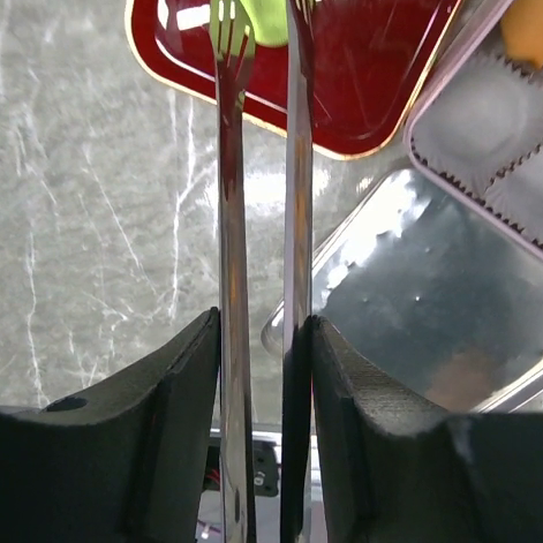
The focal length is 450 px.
remaining stroke from the jaw tips to the green cookie (centimeters): 18.4
fingertip approach offset of the white pleated paper cup @ (489, 119) (centimeters): 13.7
the white pleated paper cup @ (489, 119) left or right of hand: right
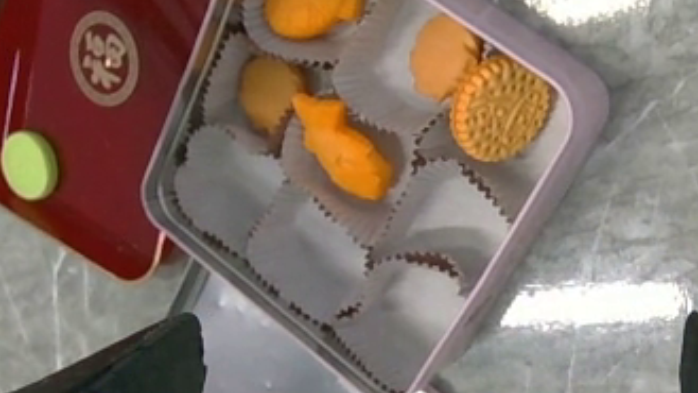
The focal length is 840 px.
remaining stroke from the jaw tips to the red tray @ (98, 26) (centimeters): 33.1
the red tray left or right of hand: left
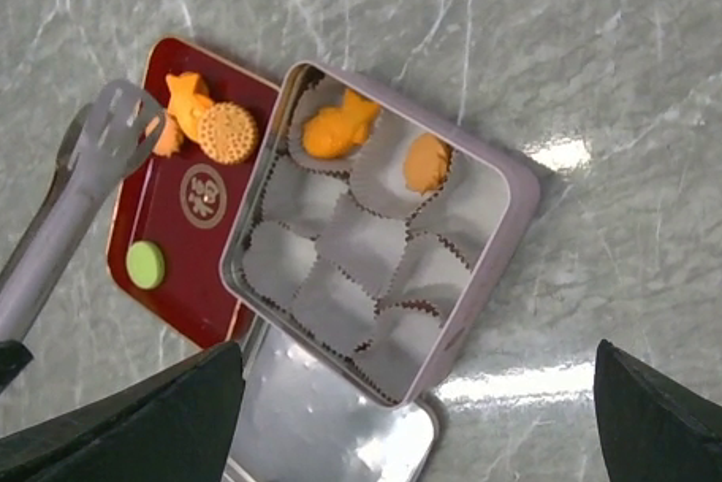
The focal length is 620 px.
remaining stroke from the jaw tips to the orange cookie @ (228, 133) (centimeters): 32.5
the orange cookie @ (228, 133) left or right of hand: left
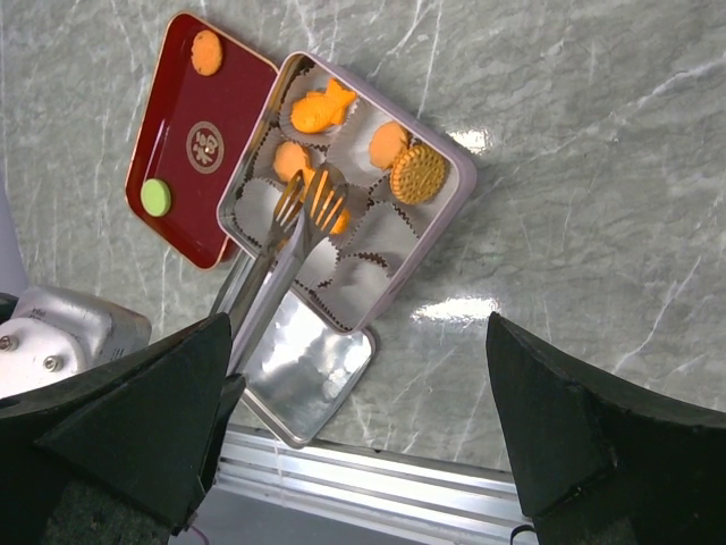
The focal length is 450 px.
remaining stroke from the jaw tips to the orange fish cookie @ (321, 110) (centimeters): 28.3
the round orange cookie @ (208, 45) left or right of hand: left
